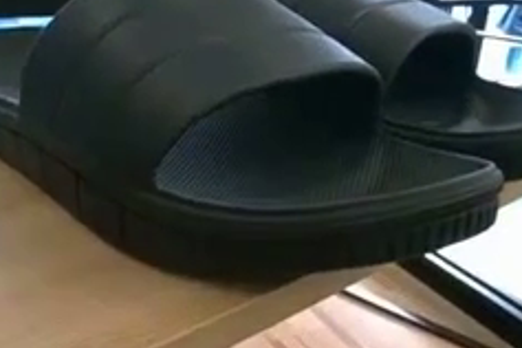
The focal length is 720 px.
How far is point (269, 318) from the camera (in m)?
0.195
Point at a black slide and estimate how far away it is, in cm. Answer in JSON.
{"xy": [177, 106], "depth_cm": 18.3}
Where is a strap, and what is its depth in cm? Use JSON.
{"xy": [164, 45], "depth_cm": 19.9}
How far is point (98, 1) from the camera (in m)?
0.216
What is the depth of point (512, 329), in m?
0.449
